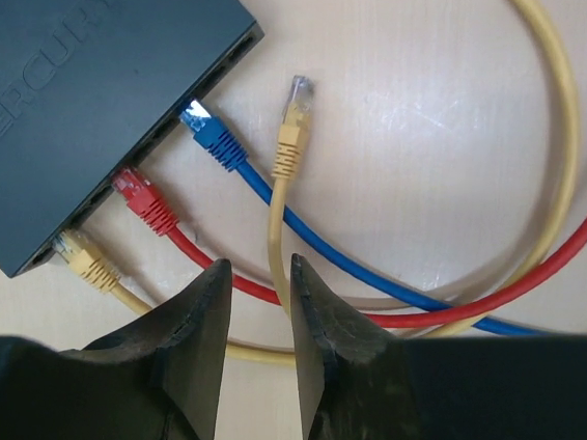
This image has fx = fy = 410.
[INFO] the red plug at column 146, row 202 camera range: 7in
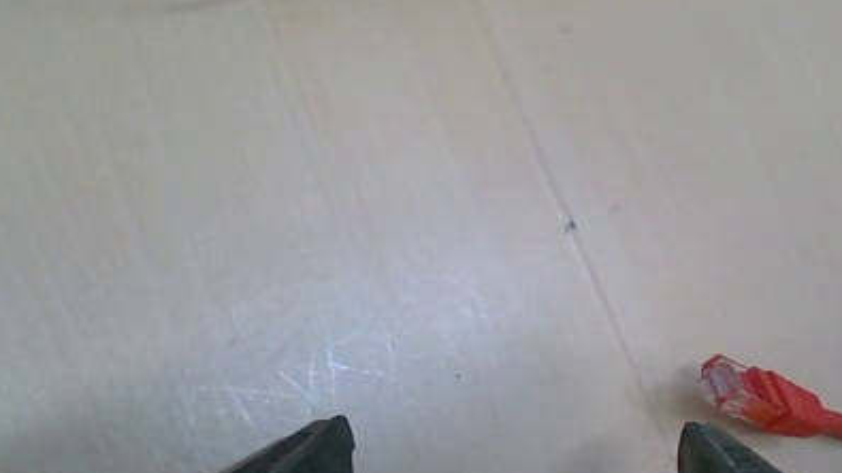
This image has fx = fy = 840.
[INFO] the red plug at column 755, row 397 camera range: 8in
